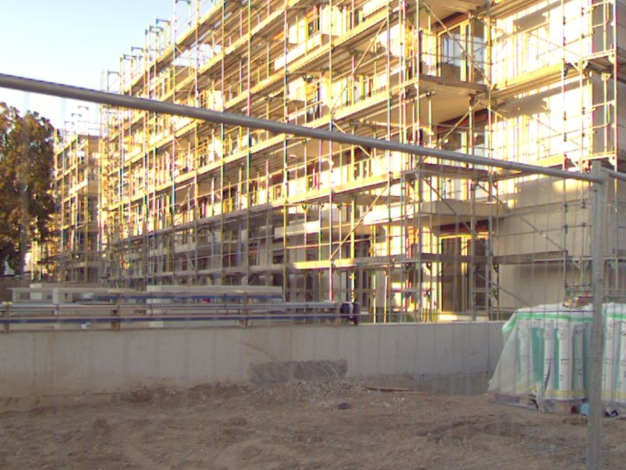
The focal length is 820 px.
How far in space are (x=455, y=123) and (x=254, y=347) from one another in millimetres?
14179

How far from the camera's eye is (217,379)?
10257 millimetres

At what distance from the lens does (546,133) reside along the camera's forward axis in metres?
20.1

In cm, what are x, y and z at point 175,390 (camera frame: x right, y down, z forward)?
(-170, 183, 992)

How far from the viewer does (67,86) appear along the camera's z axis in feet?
7.07

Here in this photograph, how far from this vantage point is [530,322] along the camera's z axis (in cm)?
974

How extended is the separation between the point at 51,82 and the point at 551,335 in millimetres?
8190

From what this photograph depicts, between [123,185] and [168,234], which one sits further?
[123,185]

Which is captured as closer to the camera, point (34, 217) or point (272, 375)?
point (272, 375)

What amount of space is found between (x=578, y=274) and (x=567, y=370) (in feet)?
33.9

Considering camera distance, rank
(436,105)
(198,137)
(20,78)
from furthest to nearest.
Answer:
(198,137) > (436,105) > (20,78)

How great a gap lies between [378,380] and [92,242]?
59309 millimetres

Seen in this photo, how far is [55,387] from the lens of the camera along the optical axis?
30.7 ft

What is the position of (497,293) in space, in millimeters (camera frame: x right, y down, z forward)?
(4612, 1412, 20660)

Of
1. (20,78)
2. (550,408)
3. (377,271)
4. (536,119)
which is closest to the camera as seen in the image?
(20,78)

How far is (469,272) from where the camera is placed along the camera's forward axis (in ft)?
74.1

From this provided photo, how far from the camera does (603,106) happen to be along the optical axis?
62.1ft

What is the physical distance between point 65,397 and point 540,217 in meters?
13.8

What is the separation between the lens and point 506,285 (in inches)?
832

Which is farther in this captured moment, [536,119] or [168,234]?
[168,234]

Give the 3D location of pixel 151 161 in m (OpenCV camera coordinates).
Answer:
(-8.73, -3.79, 44.16)

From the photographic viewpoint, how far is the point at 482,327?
1223 cm

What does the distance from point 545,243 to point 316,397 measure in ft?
36.9
